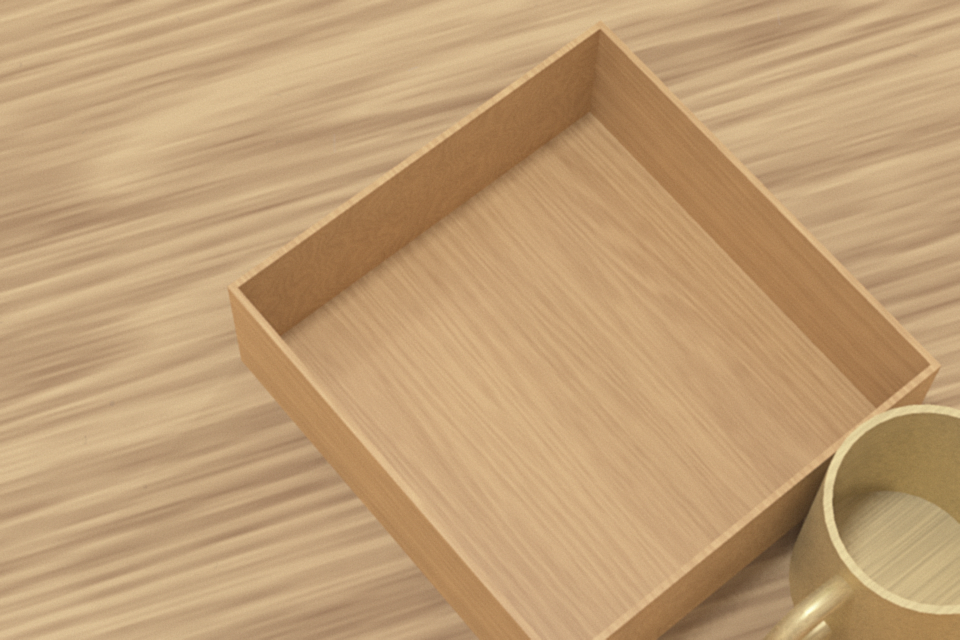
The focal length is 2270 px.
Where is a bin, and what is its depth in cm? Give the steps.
Position in the image: (574, 354)
Endpoints: (413, 154), (755, 556)
Span in the image = sqrt((755 - 413)^2 + (556 - 154)^2) = 528 px
Physical span: about 20.0 cm
Distance = focal length * physical span / span in the image = 2270 * 20.0 / 528 = 86.0 cm
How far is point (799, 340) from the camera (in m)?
0.91
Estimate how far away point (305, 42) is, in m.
0.97
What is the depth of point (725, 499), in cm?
88.2
